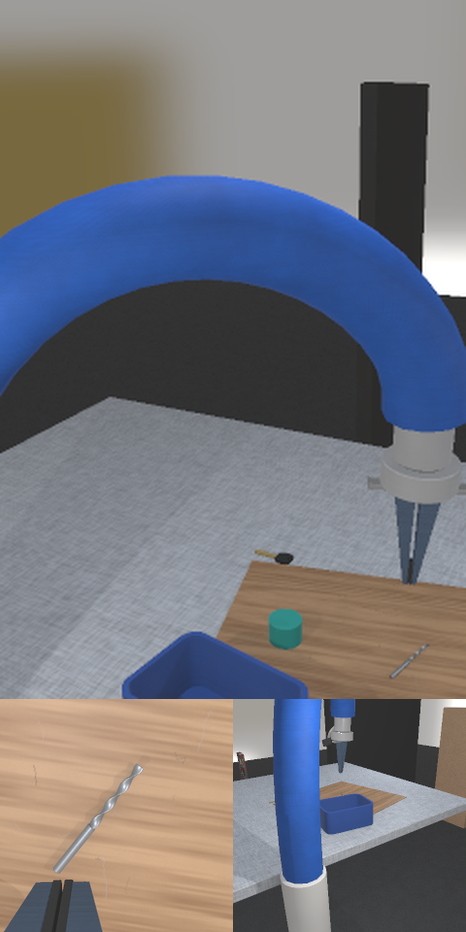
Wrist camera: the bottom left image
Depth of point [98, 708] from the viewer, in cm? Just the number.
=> 16.9
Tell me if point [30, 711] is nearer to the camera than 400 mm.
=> Yes
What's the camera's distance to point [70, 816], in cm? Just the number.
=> 18.4
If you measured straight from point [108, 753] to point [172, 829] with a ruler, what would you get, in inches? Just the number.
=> 1.9
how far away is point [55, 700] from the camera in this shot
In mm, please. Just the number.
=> 168
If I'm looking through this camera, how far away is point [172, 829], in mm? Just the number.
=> 185
